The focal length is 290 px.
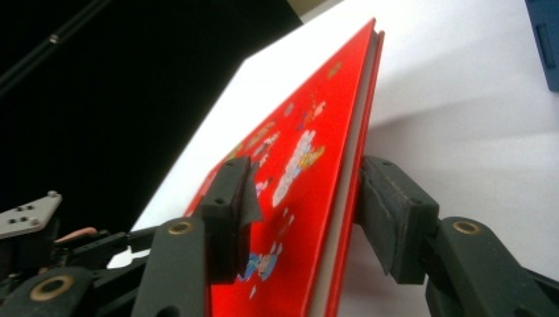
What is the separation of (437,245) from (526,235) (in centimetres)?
8.0

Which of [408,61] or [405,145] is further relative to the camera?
[408,61]

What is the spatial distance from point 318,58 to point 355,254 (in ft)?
0.882

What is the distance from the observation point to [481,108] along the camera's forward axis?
0.162 m

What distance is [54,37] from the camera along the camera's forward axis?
3.353ft

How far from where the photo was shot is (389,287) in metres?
0.139

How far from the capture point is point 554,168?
12.2 centimetres

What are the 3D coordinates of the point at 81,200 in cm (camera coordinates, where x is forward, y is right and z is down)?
(104.0, -72.4, 15.1)

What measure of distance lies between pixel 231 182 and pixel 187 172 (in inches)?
14.91

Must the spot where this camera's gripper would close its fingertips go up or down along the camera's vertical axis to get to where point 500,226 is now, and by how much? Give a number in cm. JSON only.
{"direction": "down", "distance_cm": 2.3}

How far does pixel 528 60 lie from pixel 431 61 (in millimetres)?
62

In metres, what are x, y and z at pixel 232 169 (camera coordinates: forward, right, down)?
(0.093, -0.015, 0.004)

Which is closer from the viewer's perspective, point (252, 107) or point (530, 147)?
point (530, 147)

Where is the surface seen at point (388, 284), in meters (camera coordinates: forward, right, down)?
(0.140, 0.053, 0.062)

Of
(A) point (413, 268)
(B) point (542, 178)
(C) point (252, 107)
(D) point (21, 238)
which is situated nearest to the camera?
(A) point (413, 268)

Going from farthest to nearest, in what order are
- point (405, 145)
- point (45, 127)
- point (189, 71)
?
point (189, 71)
point (45, 127)
point (405, 145)

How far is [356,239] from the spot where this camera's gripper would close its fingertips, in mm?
77

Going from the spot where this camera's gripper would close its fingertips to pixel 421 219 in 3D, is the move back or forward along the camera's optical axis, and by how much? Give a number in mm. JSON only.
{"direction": "back", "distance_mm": 44}

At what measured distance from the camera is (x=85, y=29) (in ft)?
3.588

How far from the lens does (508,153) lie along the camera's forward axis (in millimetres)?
138

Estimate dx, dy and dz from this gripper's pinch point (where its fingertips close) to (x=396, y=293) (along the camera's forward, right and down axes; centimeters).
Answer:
(2.2, 4.7, 5.7)

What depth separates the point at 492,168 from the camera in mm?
139

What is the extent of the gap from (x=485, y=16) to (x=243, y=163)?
0.219 meters

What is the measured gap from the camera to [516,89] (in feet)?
0.507

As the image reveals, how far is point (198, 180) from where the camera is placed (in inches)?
15.48

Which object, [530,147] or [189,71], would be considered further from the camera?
[189,71]

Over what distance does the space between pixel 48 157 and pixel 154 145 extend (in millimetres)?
362
